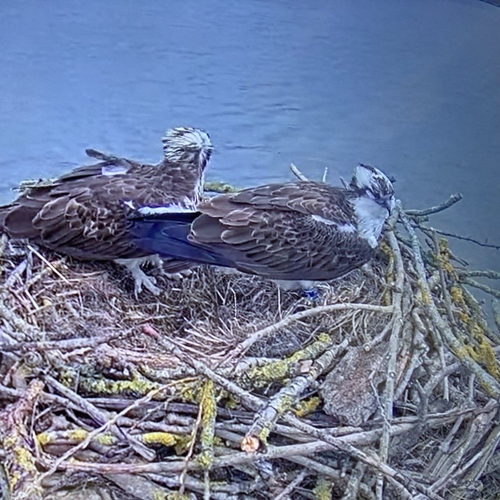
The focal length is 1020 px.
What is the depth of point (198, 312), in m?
1.977
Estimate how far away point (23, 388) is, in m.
1.608
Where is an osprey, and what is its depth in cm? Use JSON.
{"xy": [101, 203], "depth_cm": 194.7}
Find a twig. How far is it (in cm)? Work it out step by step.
Pixel: (301, 316)
Opposite edges: (226, 357), (390, 305)
Apparent size = sqrt((390 - 226)^2 + (357 - 305)^2) = 172 px
True size: about 29.9 cm
Distance from the camera = focal length * true size / apparent size = 1020 * 29.9 / 172 = 177.3 cm
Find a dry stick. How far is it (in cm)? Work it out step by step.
Pixel: (253, 457)
Opposite edges: (60, 468), (447, 420)
Apparent size = sqrt((447 - 60)^2 + (468 - 420)^2) = 390 px
True size: about 59.1 cm
Distance from the camera = focal length * true size / apparent size = 1020 * 59.1 / 390 = 154.6 cm
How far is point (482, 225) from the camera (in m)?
1.947
